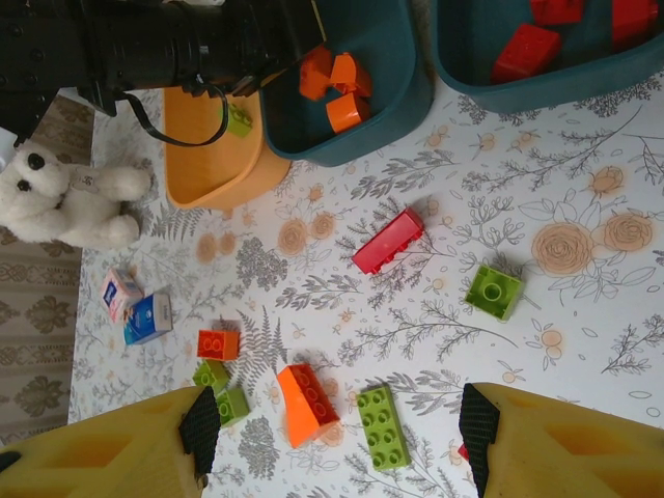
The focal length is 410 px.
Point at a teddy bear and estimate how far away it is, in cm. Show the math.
Pixel: (54, 199)
Endpoints: (61, 241), (78, 165)
Size in pixels = √((78 − 61)² + (241 − 165)²) = 78 px
True size ≈ 11.1 cm
Distance = focal length × true size / size in pixels = 410 × 11.1 / 78 = 58.3 cm
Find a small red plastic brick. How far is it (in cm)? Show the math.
Pixel: (405, 228)
Endpoints: (360, 267), (418, 217)
Size in pixels = √((418 − 360)² + (267 − 217)²) = 77 px
True size ≈ 6.6 cm
Distance = focal length × true size / size in pixels = 410 × 6.6 / 77 = 35.1 cm
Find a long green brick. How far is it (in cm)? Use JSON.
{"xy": [379, 417], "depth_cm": 34.2}
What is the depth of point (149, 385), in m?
0.56
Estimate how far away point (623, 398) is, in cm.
26.0
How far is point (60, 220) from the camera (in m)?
0.55
